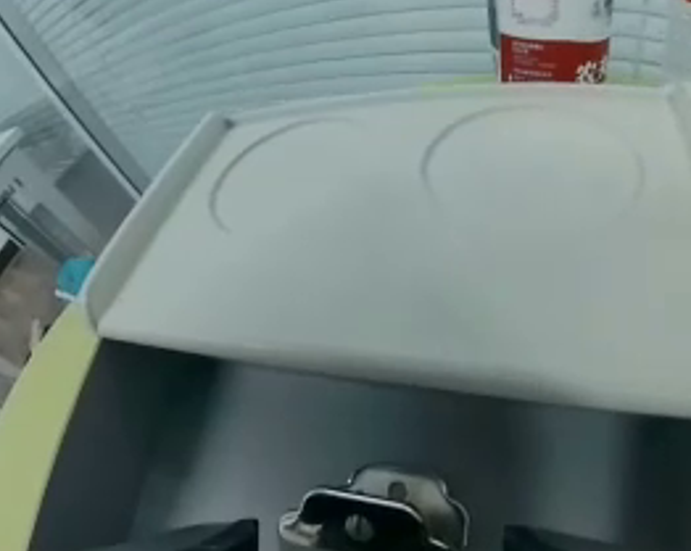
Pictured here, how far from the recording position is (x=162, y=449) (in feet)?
0.617

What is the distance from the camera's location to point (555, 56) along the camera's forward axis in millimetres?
171

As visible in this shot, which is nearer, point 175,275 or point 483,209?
point 483,209

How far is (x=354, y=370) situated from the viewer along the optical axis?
11.5cm

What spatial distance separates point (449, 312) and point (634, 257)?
2.40 inches

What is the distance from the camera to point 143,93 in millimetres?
659

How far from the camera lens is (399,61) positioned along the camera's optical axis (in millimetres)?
439

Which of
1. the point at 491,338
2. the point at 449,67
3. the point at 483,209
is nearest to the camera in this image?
the point at 491,338

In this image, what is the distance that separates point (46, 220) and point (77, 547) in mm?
1079

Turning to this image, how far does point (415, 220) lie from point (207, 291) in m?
0.082

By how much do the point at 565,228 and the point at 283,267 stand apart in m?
0.098

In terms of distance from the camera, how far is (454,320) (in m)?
0.112

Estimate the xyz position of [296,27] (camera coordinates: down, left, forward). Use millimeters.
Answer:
(-300, 61, 451)

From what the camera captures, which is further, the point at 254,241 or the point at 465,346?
the point at 254,241

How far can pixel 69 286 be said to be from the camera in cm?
70.2

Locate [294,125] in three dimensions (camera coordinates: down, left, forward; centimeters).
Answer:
(-7.8, 2.7, 20.3)

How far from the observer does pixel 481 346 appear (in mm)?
105

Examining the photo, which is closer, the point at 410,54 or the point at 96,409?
the point at 96,409

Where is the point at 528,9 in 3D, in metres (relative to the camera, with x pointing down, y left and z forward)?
(-0.127, -0.082, 0.160)

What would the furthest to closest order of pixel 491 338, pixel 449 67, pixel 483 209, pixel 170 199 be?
pixel 449 67, pixel 170 199, pixel 483 209, pixel 491 338

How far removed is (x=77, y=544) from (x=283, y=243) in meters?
0.160

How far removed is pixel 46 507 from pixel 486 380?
0.576 feet

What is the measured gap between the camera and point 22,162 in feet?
2.569
